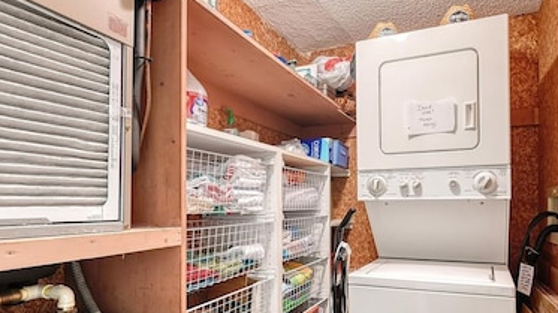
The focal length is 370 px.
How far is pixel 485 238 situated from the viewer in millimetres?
1784

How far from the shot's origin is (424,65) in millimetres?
1891

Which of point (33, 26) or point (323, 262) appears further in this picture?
point (323, 262)

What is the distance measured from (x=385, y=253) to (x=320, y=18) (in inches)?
58.6

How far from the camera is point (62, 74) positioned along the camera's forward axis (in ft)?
2.60

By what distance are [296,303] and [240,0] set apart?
5.52ft

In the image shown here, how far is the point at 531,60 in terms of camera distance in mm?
2220

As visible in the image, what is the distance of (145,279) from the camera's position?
3.37ft

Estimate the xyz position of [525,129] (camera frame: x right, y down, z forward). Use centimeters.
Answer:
(151, -16, 216)

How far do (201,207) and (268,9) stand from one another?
145 cm

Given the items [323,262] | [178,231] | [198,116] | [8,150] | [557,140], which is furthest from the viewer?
[323,262]

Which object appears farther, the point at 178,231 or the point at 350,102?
the point at 350,102

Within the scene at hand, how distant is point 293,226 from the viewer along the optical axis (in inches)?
80.8

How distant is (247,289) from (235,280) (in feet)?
0.27

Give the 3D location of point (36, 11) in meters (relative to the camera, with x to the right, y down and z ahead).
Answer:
(-0.44, -0.26, 0.77)

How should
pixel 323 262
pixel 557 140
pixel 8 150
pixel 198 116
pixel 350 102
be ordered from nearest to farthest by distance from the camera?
1. pixel 8 150
2. pixel 198 116
3. pixel 557 140
4. pixel 323 262
5. pixel 350 102

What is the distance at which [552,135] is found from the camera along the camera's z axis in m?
1.77

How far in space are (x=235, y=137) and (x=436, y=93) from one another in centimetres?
107

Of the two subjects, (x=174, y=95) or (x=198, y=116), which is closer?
(x=174, y=95)

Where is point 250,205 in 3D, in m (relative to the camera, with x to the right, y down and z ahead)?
(-0.11, 0.21, 1.53)

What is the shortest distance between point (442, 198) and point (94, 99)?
5.06 ft

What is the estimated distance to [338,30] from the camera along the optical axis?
2.54 m

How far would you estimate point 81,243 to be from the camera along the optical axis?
73cm
